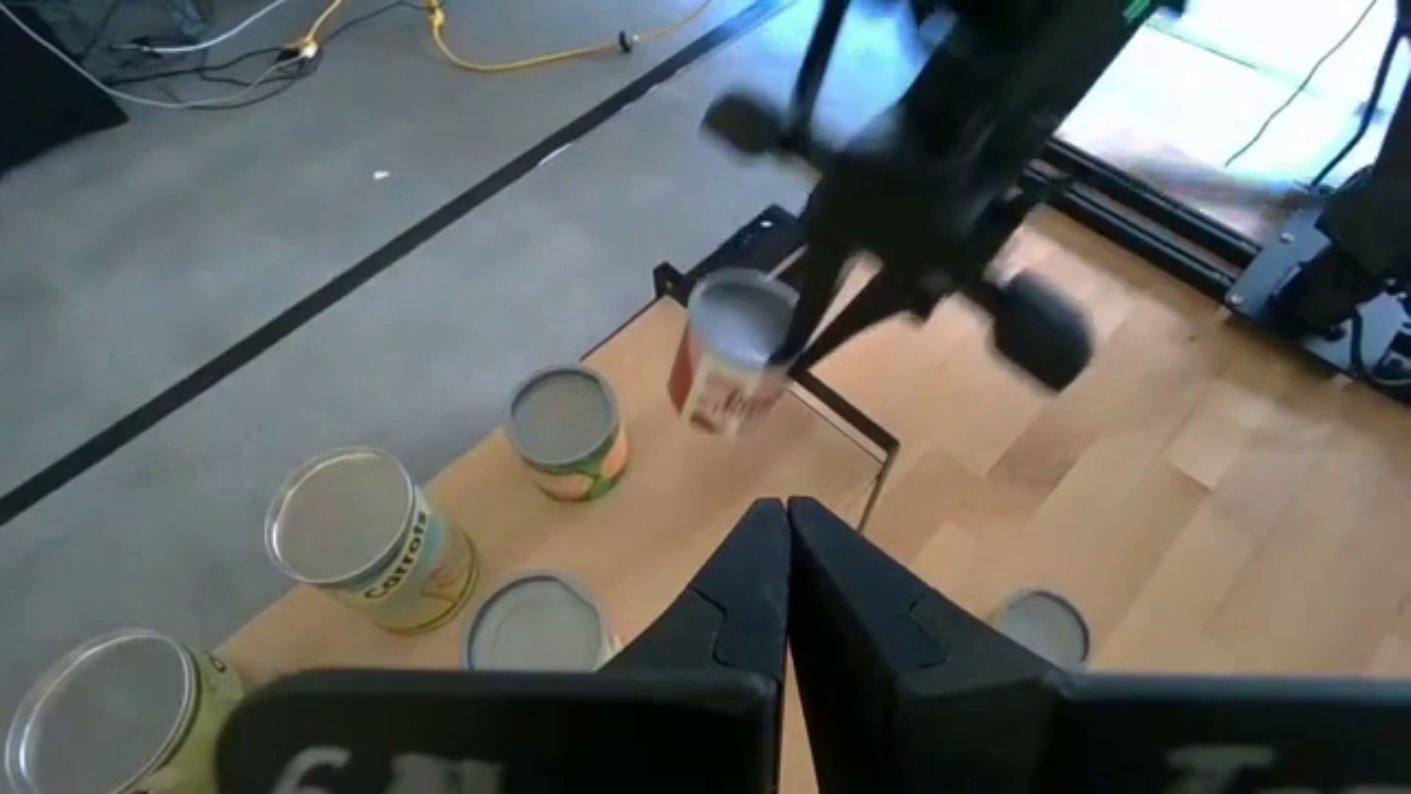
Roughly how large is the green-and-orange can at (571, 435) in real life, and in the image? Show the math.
Physical size ≈ 8.3 cm
Edges: (539, 371), (601, 495)
Size in pixels = sqrt((601 - 539)^2 + (495 - 371)^2) = 139 px
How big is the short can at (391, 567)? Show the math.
Physical size ≈ 11.6 cm
Edges: (295, 471), (445, 621)
Size in pixels = sqrt((445 - 295)^2 + (621 - 471)^2) = 212 px
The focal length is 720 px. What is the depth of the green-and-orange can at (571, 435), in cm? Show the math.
Distance = focal length * physical size / size in pixels = 720 * 8.3 / 139 = 43.0 cm
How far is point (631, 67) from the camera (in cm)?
230.3
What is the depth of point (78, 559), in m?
1.493
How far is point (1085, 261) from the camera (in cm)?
71.6
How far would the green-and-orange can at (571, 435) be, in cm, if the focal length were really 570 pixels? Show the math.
Distance = focal length * physical size / size in pixels = 570 * 8.3 / 139 = 34.0 cm
